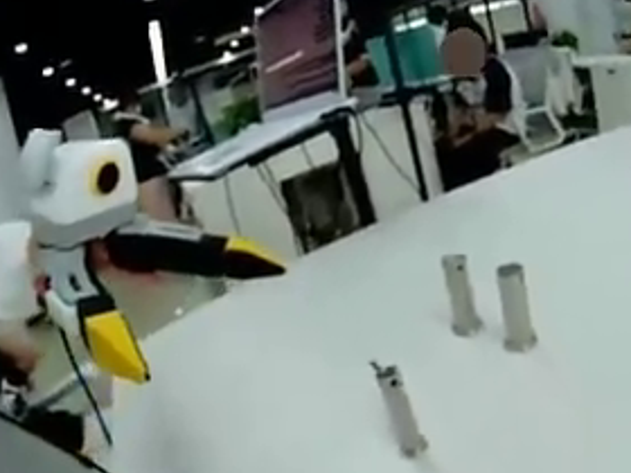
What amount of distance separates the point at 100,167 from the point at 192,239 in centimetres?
9.0

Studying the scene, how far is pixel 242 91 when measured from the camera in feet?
17.530

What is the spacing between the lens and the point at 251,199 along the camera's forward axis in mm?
1904

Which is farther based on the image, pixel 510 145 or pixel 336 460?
pixel 510 145

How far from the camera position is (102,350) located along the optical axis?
0.739 ft

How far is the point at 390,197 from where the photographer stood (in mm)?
2217

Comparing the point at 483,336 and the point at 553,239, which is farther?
the point at 553,239

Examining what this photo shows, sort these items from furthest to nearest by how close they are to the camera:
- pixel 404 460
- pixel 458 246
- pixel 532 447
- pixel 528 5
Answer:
pixel 528 5, pixel 458 246, pixel 404 460, pixel 532 447

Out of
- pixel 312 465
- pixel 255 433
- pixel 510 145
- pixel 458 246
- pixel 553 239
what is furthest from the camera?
pixel 510 145

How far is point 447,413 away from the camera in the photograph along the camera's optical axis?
288 mm

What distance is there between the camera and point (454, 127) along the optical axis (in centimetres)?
245.5

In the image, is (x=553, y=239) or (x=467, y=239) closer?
(x=553, y=239)

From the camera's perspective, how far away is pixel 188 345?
0.530 m

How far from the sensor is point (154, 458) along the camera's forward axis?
35.1 cm

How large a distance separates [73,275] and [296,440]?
188 millimetres

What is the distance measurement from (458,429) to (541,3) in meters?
6.155

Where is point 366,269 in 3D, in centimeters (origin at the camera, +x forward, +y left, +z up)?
(56.0, -6.0, -3.8)

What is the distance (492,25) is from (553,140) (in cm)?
351.5

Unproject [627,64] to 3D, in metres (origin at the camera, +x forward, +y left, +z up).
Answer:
(2.747, -2.127, 1.344)

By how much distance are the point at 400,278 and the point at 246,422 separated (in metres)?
0.232

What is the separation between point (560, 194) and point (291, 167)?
1569mm

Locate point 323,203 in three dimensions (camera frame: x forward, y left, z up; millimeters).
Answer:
(2573, -40, 175)

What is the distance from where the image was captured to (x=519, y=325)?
0.315 metres
